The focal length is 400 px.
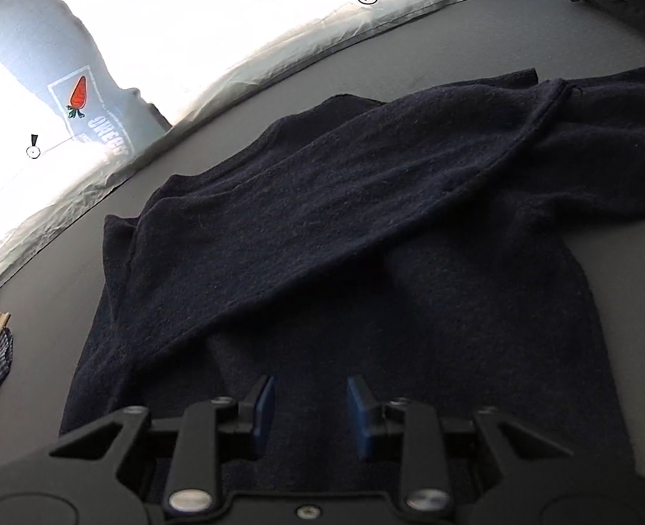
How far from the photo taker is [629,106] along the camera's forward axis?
21.6 cm

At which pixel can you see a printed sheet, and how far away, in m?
(196, 43), 0.491 m

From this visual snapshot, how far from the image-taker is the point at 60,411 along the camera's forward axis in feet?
1.07

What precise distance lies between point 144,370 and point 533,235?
269 millimetres

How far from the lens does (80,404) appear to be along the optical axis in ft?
0.86

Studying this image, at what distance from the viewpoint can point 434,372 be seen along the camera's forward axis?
18.4 centimetres

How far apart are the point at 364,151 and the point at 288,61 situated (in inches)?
12.23

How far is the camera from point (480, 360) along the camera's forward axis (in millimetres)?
167

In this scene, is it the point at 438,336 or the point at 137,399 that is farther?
the point at 137,399

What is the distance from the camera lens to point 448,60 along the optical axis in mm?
389

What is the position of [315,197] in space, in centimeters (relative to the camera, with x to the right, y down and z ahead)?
(-0.5, -5.0, 30.5)

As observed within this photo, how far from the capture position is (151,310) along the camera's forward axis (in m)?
0.29

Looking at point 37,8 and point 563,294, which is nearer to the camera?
point 563,294

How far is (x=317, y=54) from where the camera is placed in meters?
0.53

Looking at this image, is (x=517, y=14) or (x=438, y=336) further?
(x=517, y=14)

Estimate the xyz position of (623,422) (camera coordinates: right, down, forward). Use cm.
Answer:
(13.4, 6.8, 13.2)

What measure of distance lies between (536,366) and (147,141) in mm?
614

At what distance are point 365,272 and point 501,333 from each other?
0.10 m
